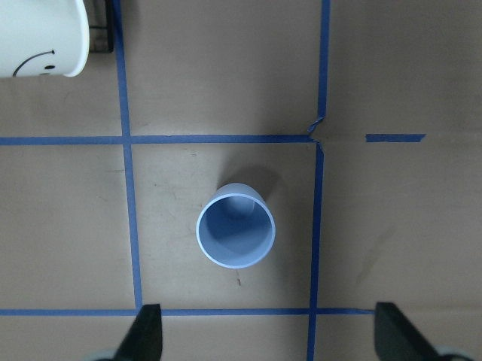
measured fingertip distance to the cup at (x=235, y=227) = 0.275 metres.
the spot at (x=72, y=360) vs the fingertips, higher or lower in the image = Lower.
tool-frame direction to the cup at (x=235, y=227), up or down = Down.
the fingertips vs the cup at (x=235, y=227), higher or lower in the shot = Lower.
